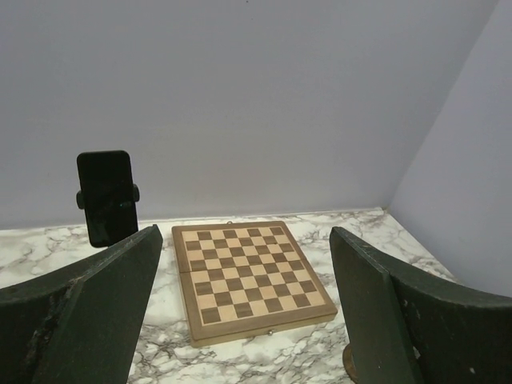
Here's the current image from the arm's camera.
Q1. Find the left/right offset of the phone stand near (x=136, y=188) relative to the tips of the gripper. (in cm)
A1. Around 18.1 cm to the left.

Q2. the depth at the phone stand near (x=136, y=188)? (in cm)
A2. 48.1 cm.

